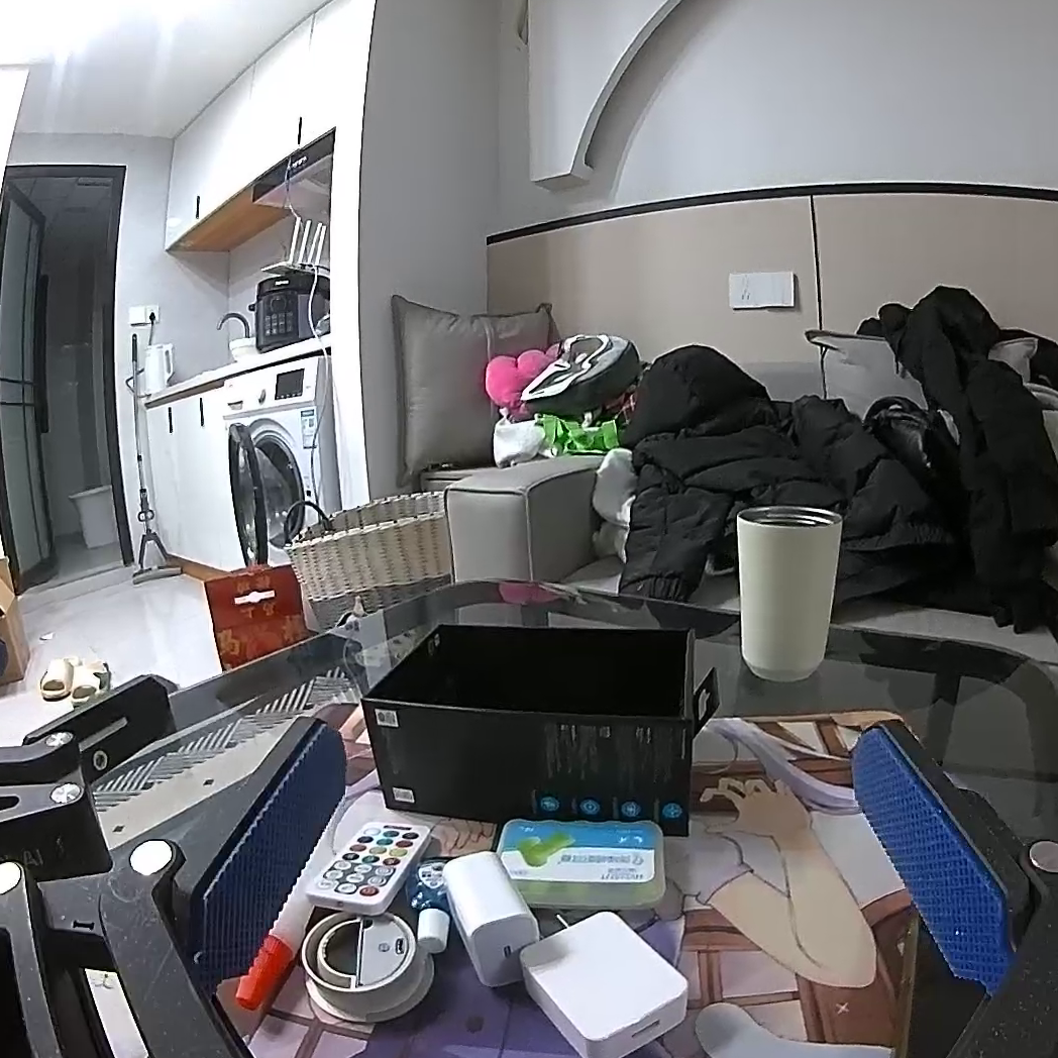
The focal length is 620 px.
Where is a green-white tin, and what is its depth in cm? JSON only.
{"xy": [579, 874], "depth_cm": 25.0}
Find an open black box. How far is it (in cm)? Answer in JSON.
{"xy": [537, 723], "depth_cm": 28.0}
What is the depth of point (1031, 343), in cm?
97.9
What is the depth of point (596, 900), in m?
0.24
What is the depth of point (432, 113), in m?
1.45
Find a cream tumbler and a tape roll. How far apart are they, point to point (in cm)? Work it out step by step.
Cream tumbler: at (786, 592), depth ≈ 44.4 cm
Tape roll: at (367, 960), depth ≈ 19.2 cm
Offset in the image plane ≈ 26.4 cm
Depth offset = 44.4 - 19.2 = 25.2 cm
Total distance = sqrt(offset in the image plane^2 + depth offset^2) = sqrt(26.4^2 + 25.2^2) = 36.5 cm
